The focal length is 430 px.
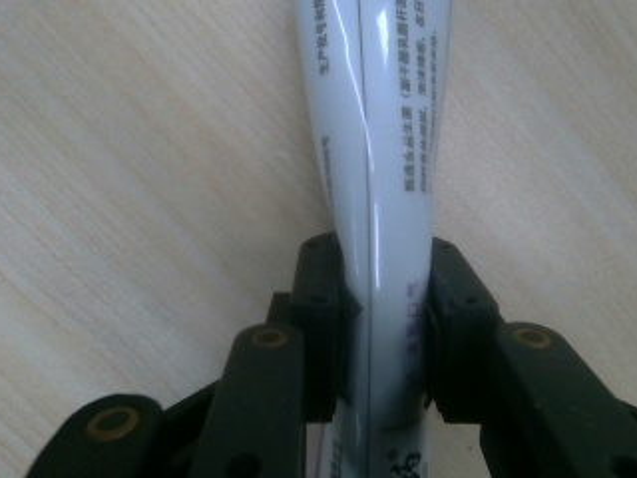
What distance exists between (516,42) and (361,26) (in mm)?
58

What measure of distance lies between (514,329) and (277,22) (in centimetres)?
8.8

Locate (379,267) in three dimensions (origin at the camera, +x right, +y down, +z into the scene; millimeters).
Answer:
(11, 5, 76)

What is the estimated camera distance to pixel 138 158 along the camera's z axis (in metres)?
0.110

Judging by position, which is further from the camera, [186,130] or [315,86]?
[186,130]

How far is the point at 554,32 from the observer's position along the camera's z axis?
10.8 cm

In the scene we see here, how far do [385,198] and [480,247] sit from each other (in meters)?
0.053

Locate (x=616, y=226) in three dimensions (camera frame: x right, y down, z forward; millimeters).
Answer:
(82, -4, 115)

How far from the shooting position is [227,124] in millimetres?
109

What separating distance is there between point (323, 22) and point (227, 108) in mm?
43

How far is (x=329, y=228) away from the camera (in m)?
0.114

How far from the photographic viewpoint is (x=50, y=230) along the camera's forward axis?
4.40 inches

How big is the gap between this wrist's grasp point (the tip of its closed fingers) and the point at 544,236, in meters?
0.049

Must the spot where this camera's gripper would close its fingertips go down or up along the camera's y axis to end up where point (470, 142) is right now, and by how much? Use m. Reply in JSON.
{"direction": "up", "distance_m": 0.032}

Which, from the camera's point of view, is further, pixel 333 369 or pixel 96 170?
pixel 96 170

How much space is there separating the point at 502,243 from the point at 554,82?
4.4 centimetres

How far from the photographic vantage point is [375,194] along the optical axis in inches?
2.93

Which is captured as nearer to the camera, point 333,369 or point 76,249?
point 333,369

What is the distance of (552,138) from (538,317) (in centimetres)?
4.9

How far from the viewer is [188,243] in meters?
0.113

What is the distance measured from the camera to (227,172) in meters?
0.111

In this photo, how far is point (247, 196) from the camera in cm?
11.2

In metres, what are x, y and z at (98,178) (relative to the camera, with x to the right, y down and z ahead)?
(-0.055, -0.015, 0.110)

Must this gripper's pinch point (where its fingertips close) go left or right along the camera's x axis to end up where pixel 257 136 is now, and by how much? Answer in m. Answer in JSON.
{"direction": "left", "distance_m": 0.028}

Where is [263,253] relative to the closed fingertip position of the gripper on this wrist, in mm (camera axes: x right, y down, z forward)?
(-27, -3, 2)
